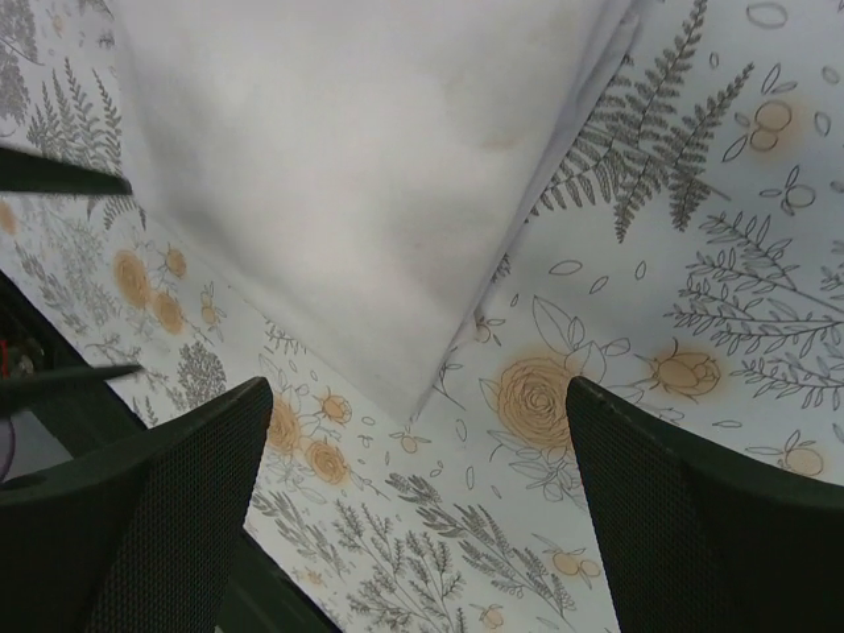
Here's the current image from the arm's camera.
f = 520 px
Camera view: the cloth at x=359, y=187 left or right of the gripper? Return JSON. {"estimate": "left"}
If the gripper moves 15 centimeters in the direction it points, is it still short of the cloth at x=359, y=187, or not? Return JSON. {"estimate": false}
